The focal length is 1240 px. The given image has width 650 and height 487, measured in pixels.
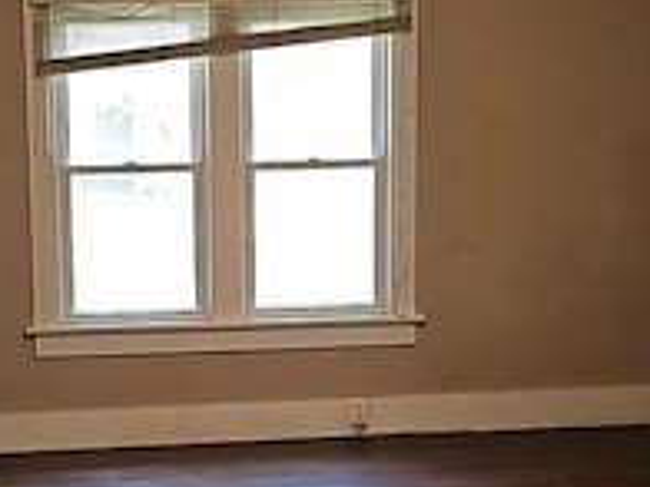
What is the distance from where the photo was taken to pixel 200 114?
17.6 ft

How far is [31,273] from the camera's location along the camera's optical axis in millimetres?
5220

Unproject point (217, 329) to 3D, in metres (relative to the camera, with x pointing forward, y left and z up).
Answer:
(5.45, 0.48, -0.38)

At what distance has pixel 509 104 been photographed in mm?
5603

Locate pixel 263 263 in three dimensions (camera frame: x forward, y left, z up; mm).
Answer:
(5529, 282, -89)

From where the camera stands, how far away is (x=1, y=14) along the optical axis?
5.07 metres

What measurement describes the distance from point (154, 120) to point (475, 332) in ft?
5.68

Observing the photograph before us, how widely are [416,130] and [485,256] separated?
0.65 metres

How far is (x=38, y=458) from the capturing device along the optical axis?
5.19 meters

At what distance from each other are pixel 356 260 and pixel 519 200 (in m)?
0.76

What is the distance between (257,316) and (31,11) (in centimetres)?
164

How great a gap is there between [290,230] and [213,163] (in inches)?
18.4

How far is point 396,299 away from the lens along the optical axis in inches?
221

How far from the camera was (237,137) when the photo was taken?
538 cm

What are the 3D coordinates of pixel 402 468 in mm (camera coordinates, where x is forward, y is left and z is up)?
(5121, -306, -921)

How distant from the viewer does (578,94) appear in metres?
5.67

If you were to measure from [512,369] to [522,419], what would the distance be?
23 centimetres

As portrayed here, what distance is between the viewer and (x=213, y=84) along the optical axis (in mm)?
5346
